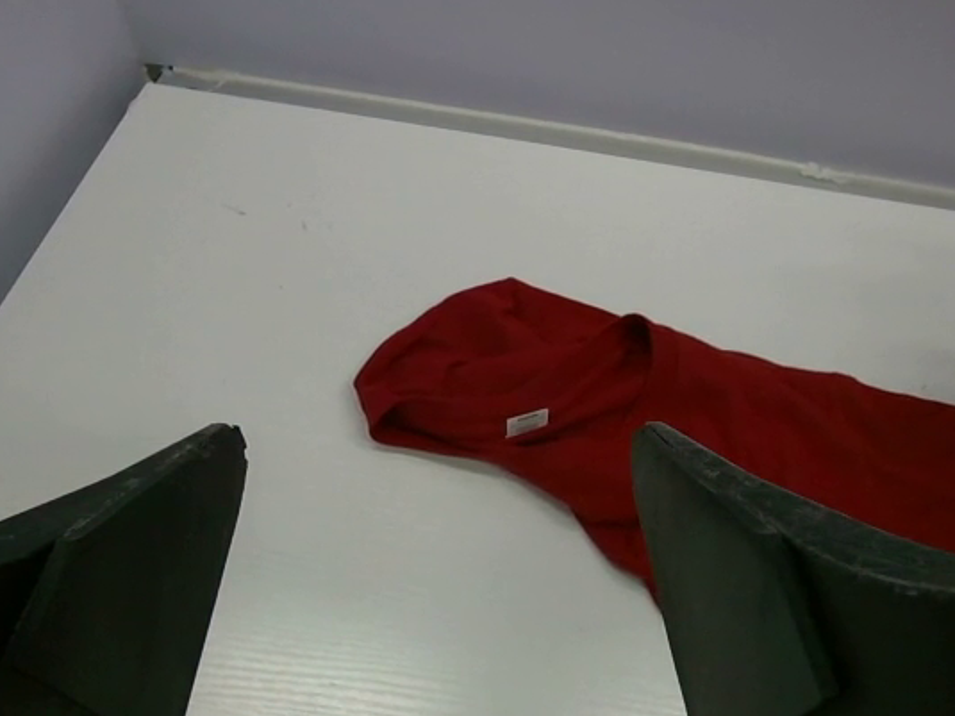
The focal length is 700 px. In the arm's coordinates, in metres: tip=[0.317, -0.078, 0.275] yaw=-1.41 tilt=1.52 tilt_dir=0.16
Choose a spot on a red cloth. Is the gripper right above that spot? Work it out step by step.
Red cloth: at (934, 474)
Going straight down, the gripper lands at: (413, 690)
Error right in the picture ≈ 0.327 m
Error up in the picture ≈ 0.126 m
Picture right, in the arm's axes = (cos(yaw), sin(yaw)) = (cos(-1.41), sin(-1.41)) = (0.160, -0.987)
Picture up, in the arm's axes = (-sin(yaw), cos(yaw)) = (0.987, 0.160)
Move = error right × picture right + error up × picture up = 0.327 × (0.160, -0.987) + 0.126 × (0.987, 0.160) = (0.177, -0.303) m
Goal = tip + move = (0.317, -0.078) + (0.177, -0.303) = (0.494, -0.381) m
Distance to move = √(0.177² + (-0.303)²) = 0.351 m
Lined up (within 0.02 m)? 0.351 ≥ 0.02, so no
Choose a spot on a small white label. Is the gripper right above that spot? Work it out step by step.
Small white label: at (534, 420)
Going straight down, the gripper lands at: (413, 690)
Error right in the picture ≈ 0.065 m
Error up in the picture ≈ 0.140 m
Picture right, in the arm's axes = (cos(yaw), sin(yaw)) = (cos(-1.41), sin(-1.41)) = (0.160, -0.987)
Picture up, in the arm's axes = (-sin(yaw), cos(yaw)) = (0.987, 0.160)
Move = error right × picture right + error up × picture up = 0.065 × (0.160, -0.987) + 0.140 × (0.987, 0.160) = (0.149, -0.042) m
Goal = tip + move = (0.317, -0.078) + (0.149, -0.042) = (0.466, -0.120) m
Distance to move = √(0.149² + (-0.042)²) = 0.155 m
Lined up (within 0.02 m)? 0.155 ≥ 0.02, so no
